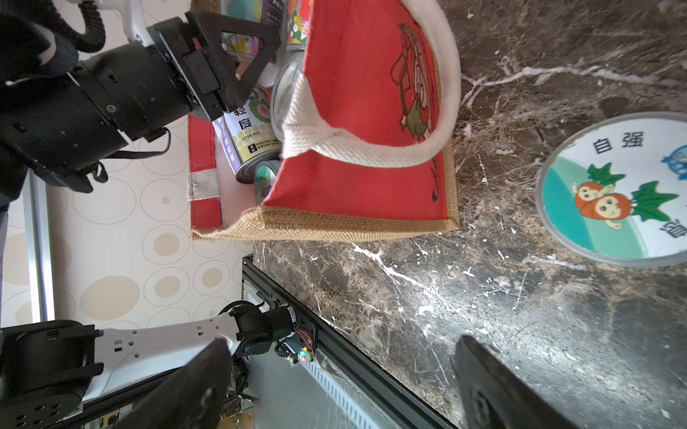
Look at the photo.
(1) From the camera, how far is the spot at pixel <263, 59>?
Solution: 23.1 cm or so.
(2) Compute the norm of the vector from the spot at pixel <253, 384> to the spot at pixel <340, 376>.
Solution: 45.7 cm
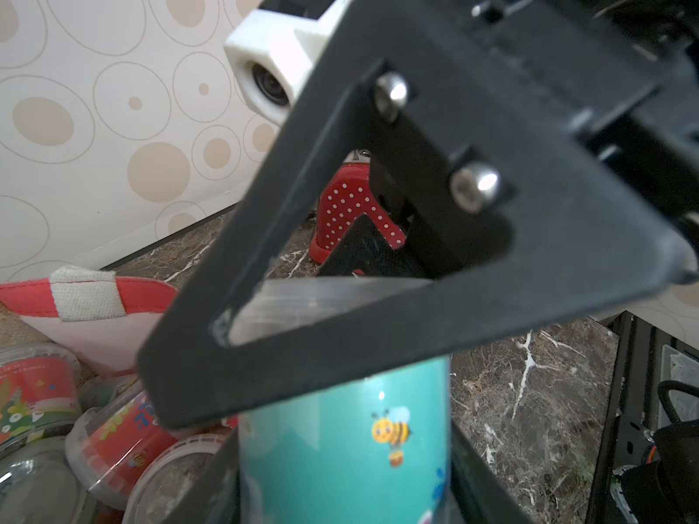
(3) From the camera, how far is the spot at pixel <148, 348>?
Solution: 5.1 cm or so.
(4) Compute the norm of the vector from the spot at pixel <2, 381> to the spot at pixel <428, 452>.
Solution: 28.9 cm
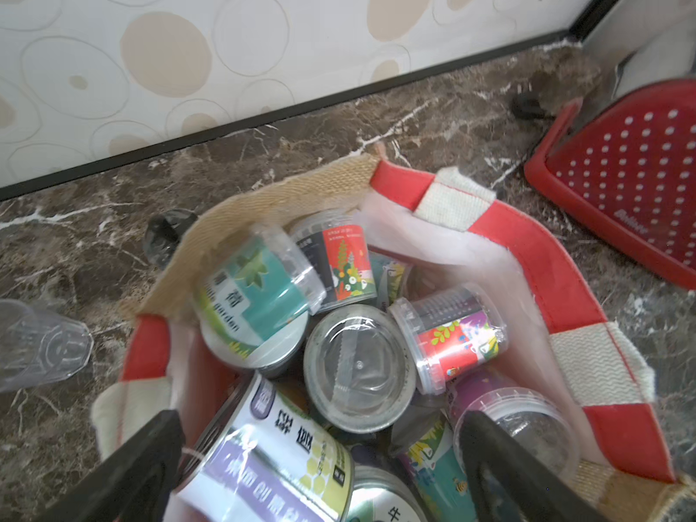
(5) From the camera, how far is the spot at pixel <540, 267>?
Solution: 19.7 cm or so.
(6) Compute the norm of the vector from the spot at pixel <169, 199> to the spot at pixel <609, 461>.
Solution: 49.7 cm
